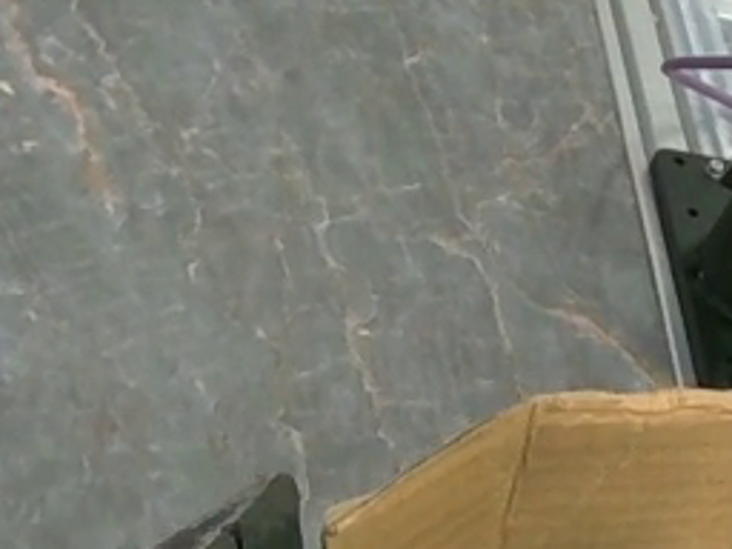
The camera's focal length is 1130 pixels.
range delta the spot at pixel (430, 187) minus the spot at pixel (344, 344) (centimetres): 7.8
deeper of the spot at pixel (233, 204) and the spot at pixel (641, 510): spot at pixel (233, 204)
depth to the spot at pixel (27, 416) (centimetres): 44.8
